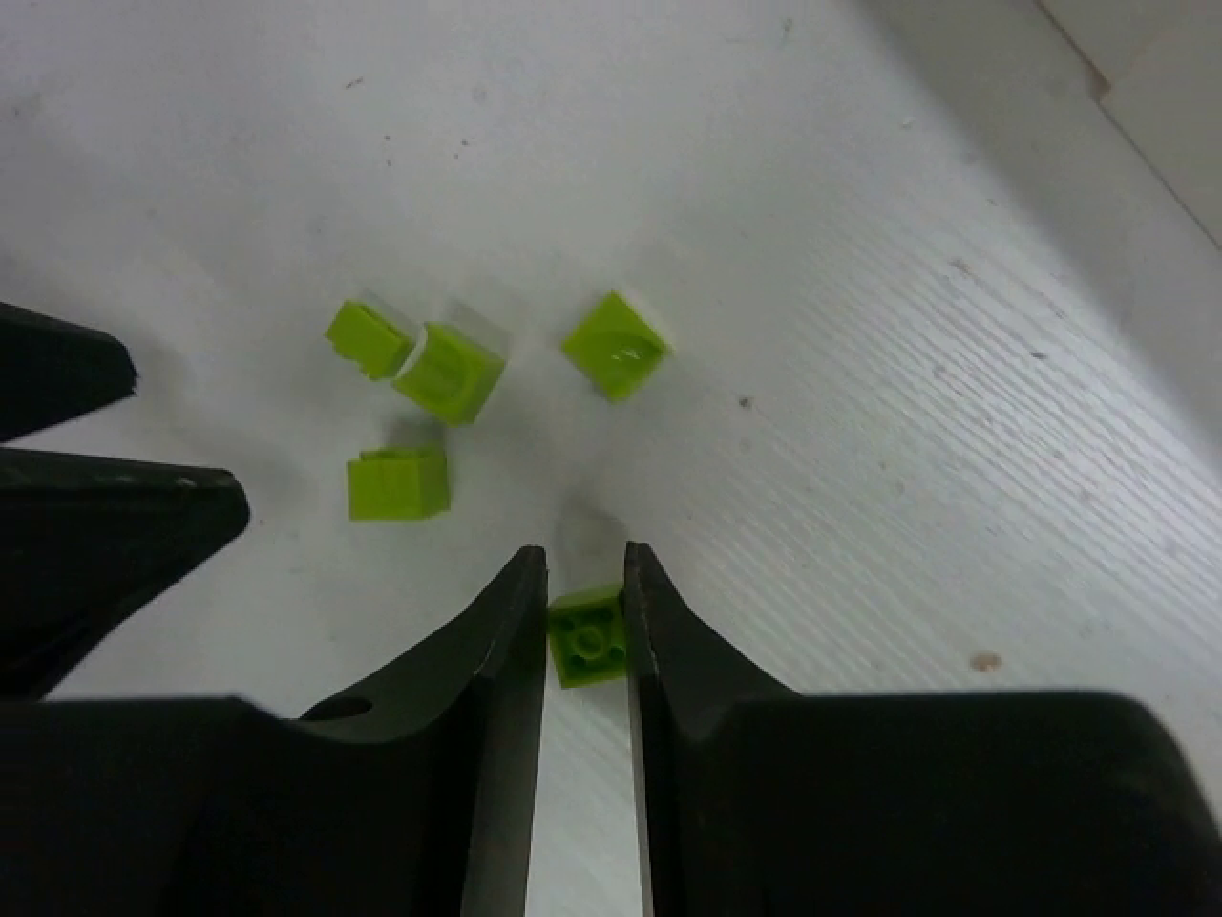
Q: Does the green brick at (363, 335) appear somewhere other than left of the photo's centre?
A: No.
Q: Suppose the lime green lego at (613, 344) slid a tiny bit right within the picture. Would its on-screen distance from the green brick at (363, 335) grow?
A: Yes.
